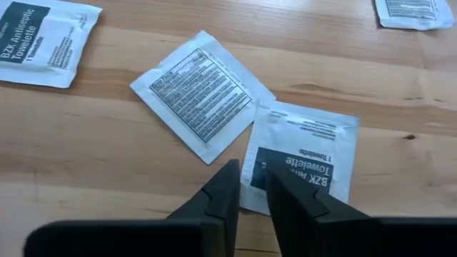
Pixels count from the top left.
camera range to the white square packet at 303,138: 4.4 in
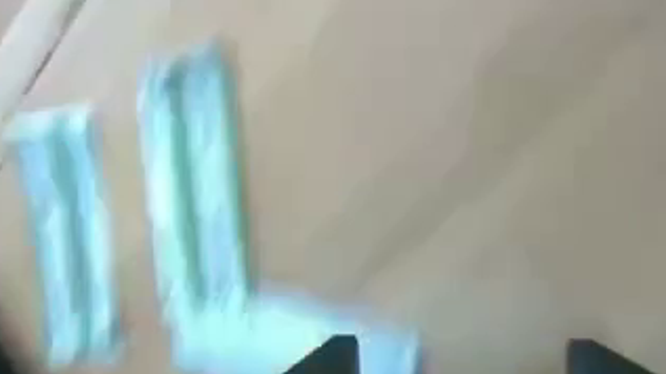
camera range to the green-white strip at 53,139: 10.0 in
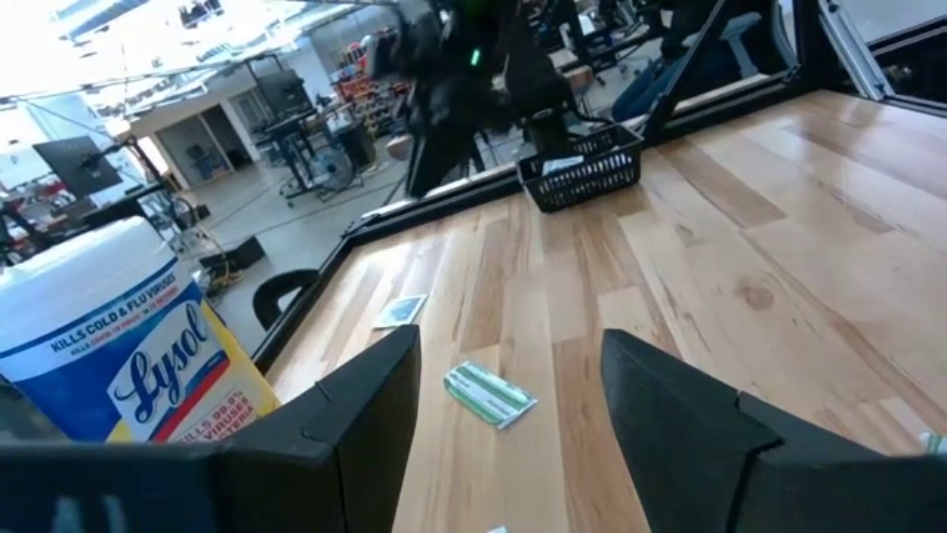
camera range to the basket at 607,172: 24.9 in
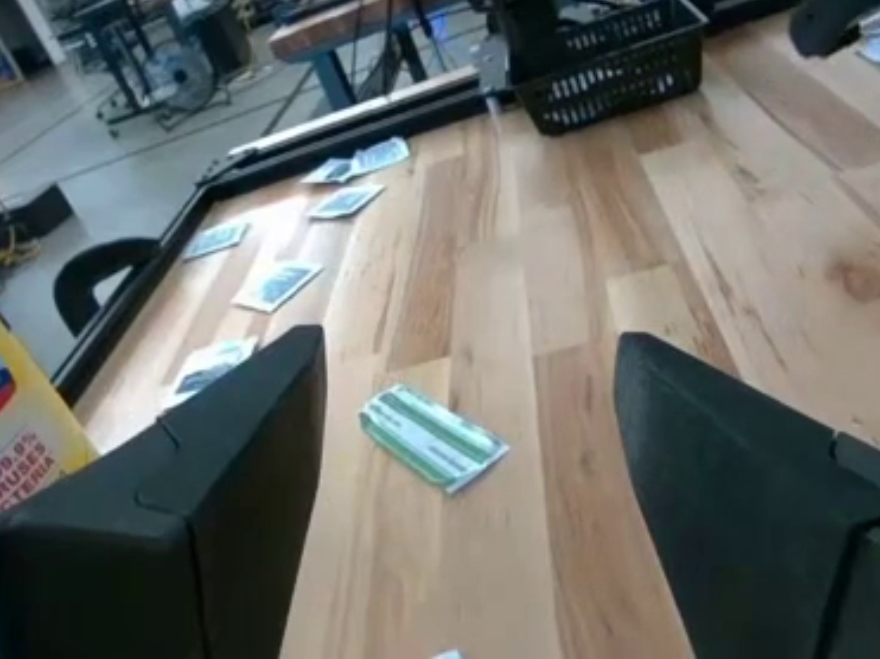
camera range to the black basket: 24.4 in
